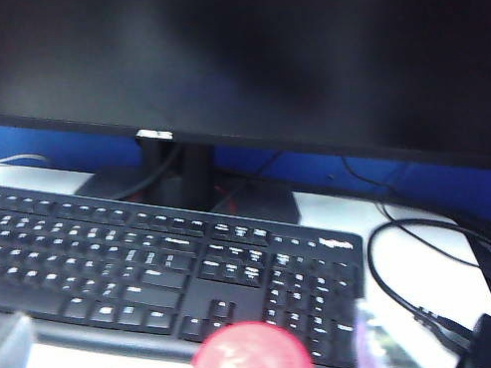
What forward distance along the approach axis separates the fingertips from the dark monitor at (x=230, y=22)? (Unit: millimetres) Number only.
275
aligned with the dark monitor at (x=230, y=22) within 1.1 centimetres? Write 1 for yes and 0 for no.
0
